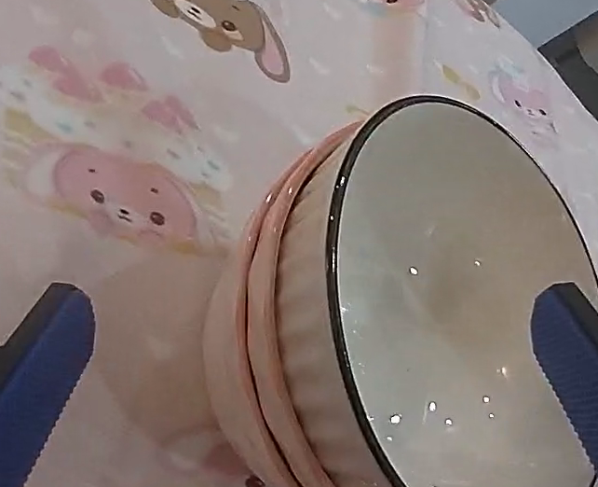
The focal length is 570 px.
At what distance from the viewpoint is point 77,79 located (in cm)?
17.5

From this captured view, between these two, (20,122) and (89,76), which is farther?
(89,76)

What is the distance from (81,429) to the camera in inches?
5.76

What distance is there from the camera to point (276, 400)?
111mm

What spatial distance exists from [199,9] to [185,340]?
0.133 metres

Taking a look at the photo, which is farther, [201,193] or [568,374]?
[201,193]

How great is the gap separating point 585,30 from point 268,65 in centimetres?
163.1

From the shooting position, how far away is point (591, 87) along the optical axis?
7.051 ft

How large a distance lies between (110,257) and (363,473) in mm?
102

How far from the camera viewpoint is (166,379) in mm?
166

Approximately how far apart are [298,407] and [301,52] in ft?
0.601

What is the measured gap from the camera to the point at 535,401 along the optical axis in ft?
0.547

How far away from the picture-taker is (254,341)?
0.381ft

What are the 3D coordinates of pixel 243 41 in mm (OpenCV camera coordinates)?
(-24, -84, 228)

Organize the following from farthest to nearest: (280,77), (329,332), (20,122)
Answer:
(280,77) → (20,122) → (329,332)

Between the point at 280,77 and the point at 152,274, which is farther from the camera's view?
the point at 280,77

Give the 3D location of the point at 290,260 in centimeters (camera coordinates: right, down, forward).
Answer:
(-0.2, 0.3, 11.3)

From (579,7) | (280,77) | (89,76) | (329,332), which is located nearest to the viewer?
(329,332)

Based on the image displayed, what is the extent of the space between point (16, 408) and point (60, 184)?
0.093 metres

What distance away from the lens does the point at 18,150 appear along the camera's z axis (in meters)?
0.155

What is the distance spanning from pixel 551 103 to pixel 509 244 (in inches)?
11.46

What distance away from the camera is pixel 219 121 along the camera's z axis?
0.684ft

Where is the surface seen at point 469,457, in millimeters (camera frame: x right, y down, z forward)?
(49, 65, 157)
